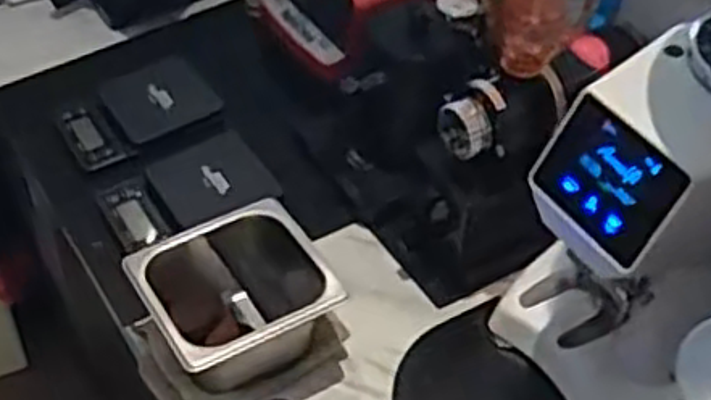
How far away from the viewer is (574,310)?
0.922 m

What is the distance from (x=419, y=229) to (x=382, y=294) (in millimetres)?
79

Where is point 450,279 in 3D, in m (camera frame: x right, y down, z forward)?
(0.097, 0.084, 1.005)

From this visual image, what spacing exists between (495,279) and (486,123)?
0.573ft

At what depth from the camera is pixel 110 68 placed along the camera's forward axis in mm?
1258

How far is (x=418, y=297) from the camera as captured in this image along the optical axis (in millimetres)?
1019

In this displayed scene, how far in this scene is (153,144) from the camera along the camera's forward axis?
3.680 ft

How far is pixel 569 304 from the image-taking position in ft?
3.030

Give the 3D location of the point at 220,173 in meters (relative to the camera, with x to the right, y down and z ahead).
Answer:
(-0.154, -0.030, 1.074)

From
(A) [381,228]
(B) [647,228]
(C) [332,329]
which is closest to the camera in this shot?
(B) [647,228]

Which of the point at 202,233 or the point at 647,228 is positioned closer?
the point at 647,228

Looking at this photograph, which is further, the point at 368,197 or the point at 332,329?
the point at 368,197

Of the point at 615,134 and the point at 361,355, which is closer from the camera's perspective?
the point at 615,134

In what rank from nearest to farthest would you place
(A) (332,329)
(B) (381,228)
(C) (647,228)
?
(C) (647,228) → (A) (332,329) → (B) (381,228)

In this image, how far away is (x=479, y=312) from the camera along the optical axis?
99.6 cm

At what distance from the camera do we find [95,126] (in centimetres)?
114.8

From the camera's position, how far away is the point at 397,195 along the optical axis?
106.5cm

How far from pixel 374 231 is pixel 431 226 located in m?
0.071

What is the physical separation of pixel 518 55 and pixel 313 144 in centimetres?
32.4

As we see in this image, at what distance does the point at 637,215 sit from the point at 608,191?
28 millimetres

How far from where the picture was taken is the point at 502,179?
3.044 feet

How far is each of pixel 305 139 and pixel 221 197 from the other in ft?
0.474

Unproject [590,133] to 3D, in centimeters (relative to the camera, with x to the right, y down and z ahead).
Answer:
(17.5, -4.9, 75.9)
